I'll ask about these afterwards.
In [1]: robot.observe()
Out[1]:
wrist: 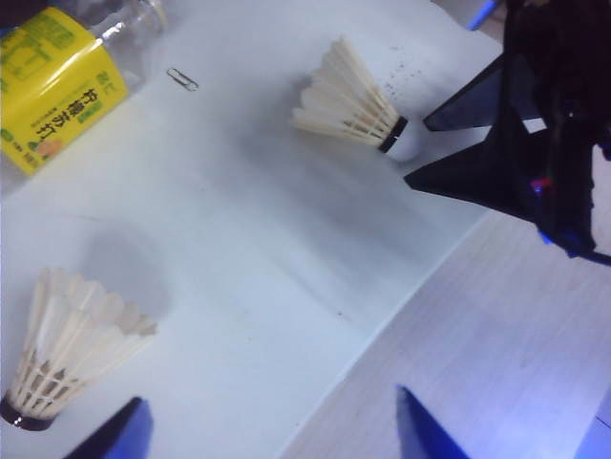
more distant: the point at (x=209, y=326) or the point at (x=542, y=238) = point at (x=542, y=238)
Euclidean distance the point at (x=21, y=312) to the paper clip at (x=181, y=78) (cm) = 19
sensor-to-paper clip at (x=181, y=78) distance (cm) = 32
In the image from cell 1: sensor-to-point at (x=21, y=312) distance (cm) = 25
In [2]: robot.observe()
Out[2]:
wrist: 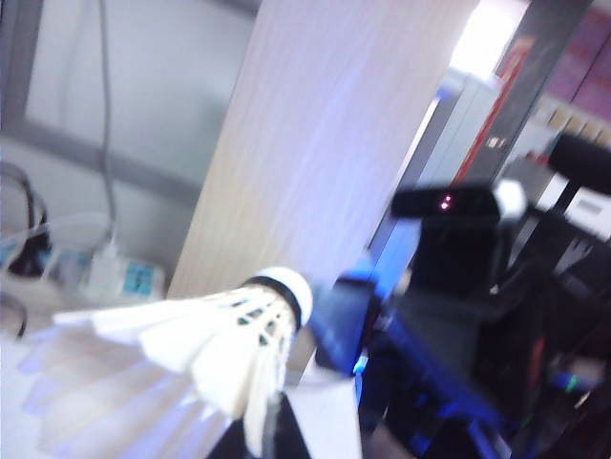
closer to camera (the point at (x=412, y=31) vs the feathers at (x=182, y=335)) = feathers at (x=182, y=335)
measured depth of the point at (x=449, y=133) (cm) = 54
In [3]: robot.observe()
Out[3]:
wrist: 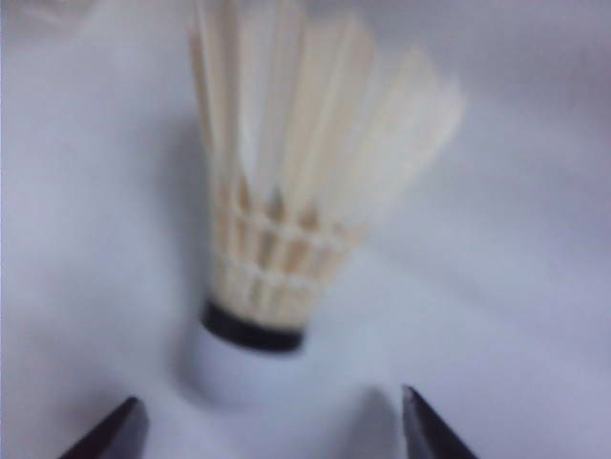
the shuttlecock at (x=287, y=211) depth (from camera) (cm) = 9
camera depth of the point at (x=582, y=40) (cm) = 12
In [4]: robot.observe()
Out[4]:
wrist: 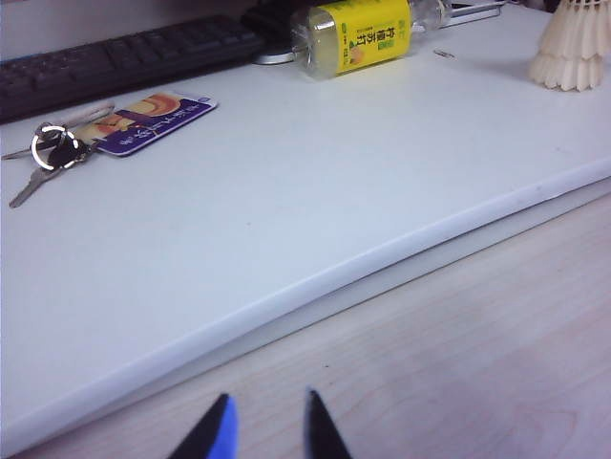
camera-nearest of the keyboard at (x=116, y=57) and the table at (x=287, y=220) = table
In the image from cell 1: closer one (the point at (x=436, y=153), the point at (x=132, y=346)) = point at (x=132, y=346)
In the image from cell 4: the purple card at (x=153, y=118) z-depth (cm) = 37
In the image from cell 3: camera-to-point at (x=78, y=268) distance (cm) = 14
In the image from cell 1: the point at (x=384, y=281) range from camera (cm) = 27
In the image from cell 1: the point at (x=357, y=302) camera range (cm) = 26
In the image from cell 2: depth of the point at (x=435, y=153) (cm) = 55
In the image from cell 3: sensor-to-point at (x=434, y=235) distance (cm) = 12
